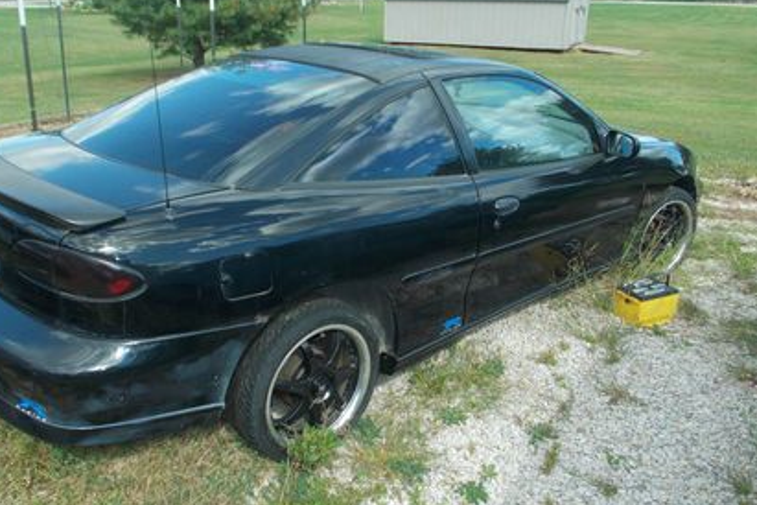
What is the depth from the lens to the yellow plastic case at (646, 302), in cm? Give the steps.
Edge pixels: (613, 302), (679, 302)
Real span across the line of sight: about 36.1 cm
Apparent span = 679 - 613 = 66 px
Focal length: about 700 px
Depth = focal length * real span / apparent span = 700 * 36.1 / 66 = 382.9 cm
